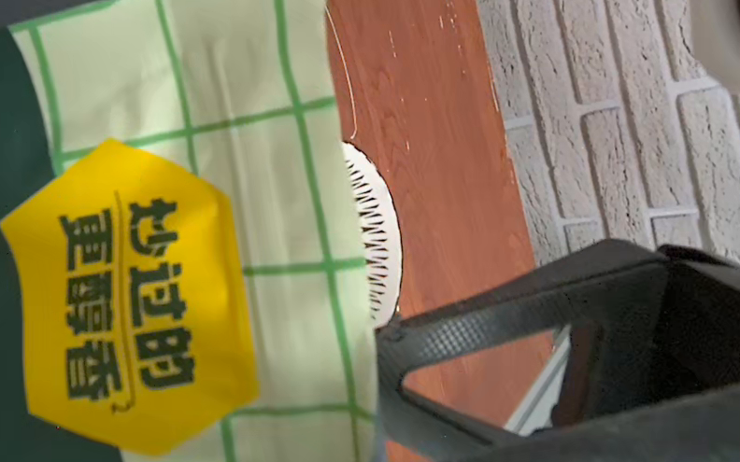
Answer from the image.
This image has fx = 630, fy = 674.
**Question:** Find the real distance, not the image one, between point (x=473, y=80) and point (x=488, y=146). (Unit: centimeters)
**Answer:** ~6.2 cm.

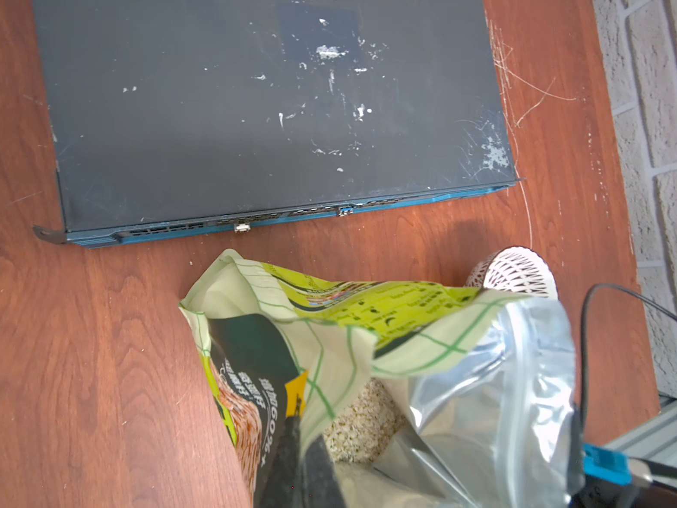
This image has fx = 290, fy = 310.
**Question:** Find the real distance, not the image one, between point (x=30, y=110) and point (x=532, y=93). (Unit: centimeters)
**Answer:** ~60.5 cm.

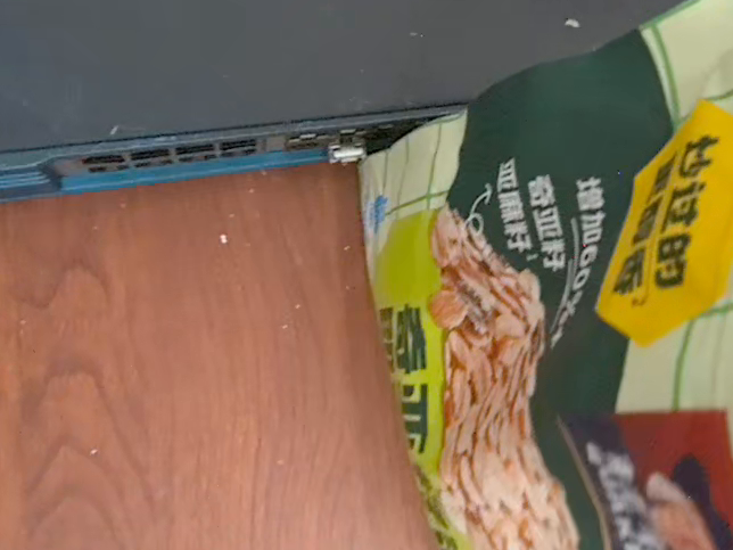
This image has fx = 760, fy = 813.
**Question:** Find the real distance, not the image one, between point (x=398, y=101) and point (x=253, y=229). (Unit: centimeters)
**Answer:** ~7.4 cm.

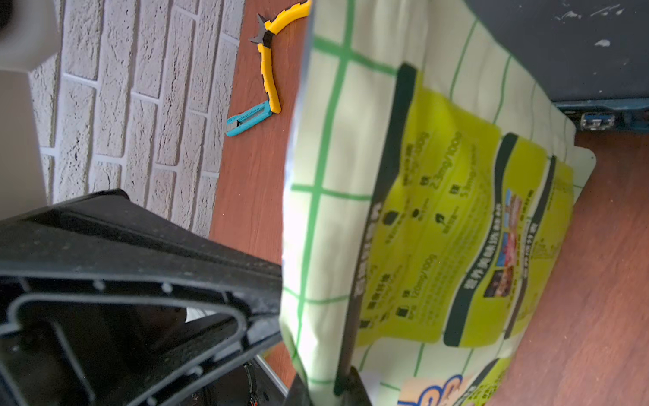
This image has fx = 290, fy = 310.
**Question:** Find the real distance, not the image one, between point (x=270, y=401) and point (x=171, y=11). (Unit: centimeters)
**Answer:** ~64.1 cm.

